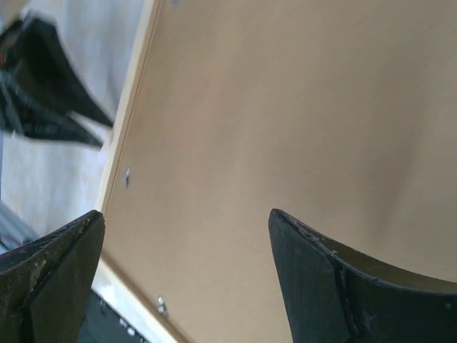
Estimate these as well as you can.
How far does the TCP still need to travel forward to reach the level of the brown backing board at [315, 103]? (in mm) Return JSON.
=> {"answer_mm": 101}
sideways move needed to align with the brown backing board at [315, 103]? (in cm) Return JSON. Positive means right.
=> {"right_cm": 9.1}
